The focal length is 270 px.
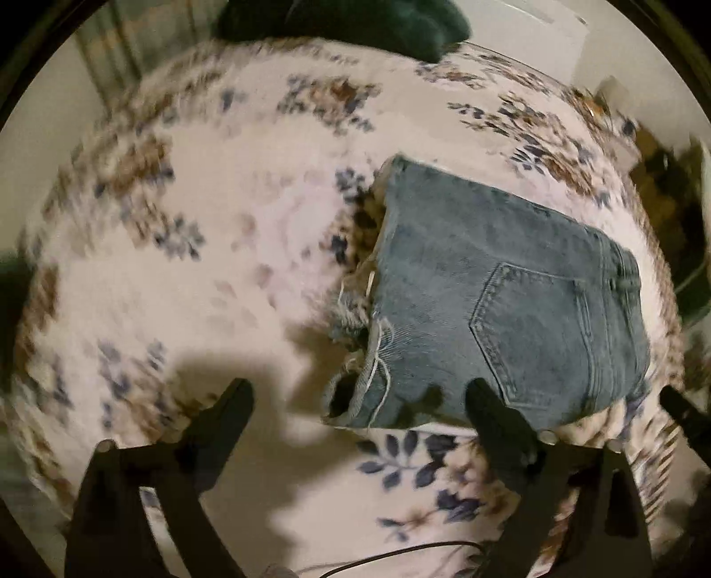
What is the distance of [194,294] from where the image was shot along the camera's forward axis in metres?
0.231

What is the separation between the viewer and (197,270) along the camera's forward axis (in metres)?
0.240

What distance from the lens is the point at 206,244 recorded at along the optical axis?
25.0 centimetres

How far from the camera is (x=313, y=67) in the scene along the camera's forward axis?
1.310 feet

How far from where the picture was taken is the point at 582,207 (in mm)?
304

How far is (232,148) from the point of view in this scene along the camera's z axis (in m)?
0.302
